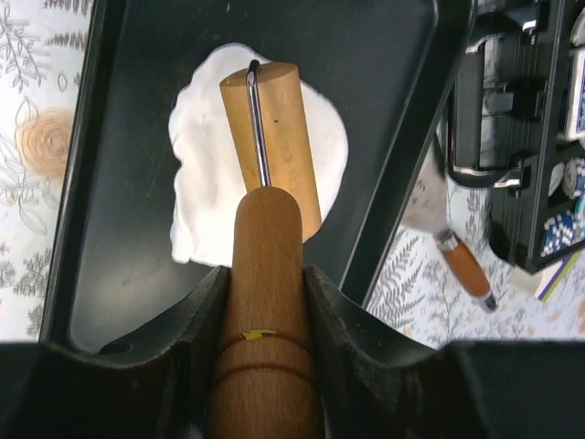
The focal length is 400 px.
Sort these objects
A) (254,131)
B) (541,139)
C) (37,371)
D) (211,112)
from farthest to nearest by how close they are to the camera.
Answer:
1. (541,139)
2. (211,112)
3. (254,131)
4. (37,371)

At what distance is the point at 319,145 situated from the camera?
0.926ft

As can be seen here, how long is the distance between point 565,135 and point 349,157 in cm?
17.3

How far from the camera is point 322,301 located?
4.17 inches

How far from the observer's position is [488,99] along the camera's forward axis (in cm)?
32.9

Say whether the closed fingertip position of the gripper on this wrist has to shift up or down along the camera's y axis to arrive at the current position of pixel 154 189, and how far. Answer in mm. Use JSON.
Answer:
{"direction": "up", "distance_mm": 39}

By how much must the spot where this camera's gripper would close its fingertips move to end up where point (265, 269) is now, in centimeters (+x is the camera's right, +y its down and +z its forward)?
(0.2, -0.4, -2.4)

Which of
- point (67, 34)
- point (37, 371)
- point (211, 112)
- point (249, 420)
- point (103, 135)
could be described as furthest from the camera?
point (211, 112)

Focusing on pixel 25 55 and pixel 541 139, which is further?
pixel 541 139

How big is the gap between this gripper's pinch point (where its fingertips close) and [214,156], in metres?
0.132

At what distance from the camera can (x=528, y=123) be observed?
0.332 meters

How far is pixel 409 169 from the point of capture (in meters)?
0.316

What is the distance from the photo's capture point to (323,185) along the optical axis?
29.4 centimetres

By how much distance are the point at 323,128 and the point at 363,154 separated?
0.051m

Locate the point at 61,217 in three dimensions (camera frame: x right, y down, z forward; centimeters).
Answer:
(-13.8, -0.1, 22.7)

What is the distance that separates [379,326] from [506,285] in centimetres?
45.1

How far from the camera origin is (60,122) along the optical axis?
0.217 meters

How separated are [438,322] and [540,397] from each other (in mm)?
441

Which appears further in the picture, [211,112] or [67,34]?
[211,112]

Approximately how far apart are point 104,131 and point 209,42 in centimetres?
8.3

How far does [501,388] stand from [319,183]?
0.262 meters

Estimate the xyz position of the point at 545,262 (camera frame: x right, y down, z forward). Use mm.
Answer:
(243, 41, 394)

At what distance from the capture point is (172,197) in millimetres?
260

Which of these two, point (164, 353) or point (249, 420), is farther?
point (249, 420)

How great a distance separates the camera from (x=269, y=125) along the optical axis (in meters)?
0.191

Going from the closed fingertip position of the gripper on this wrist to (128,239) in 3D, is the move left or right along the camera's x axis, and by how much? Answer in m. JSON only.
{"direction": "left", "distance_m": 0.099}

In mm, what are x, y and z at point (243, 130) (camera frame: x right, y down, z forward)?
(-24, -44, 194)
